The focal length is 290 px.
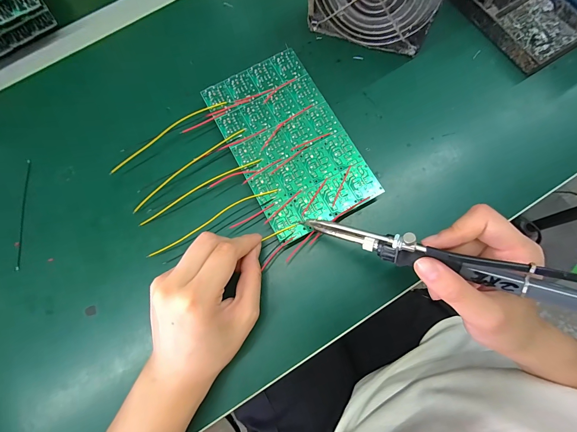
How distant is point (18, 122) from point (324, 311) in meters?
0.385

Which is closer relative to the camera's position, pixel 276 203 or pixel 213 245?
pixel 213 245

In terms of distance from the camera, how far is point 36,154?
0.288 metres

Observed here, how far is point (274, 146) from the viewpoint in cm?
26.6

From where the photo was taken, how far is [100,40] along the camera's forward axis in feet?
1.055

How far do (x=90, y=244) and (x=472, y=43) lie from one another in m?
0.428

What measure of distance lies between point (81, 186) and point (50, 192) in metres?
0.031

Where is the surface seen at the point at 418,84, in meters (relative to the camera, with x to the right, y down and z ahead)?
(0.132, -0.134, 0.293)

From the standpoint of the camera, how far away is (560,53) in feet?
0.914

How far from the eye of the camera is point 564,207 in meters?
0.958

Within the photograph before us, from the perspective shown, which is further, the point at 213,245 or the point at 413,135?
the point at 413,135

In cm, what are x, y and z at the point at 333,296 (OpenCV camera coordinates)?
(3.9, 7.1, 25.5)

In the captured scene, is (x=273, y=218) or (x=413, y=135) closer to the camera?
(x=273, y=218)

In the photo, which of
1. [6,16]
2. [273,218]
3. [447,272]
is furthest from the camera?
[6,16]

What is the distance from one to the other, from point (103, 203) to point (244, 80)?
18.1cm

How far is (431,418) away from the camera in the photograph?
25.0cm

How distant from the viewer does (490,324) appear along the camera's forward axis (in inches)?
7.01

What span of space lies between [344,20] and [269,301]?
281mm

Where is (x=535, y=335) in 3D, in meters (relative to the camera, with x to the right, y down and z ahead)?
(0.176, 0.085, 0.205)

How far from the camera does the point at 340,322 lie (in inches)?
9.81

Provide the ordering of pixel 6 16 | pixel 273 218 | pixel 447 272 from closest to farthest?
pixel 447 272
pixel 273 218
pixel 6 16

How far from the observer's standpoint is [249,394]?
0.226m

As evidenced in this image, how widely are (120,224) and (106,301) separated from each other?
0.069 metres
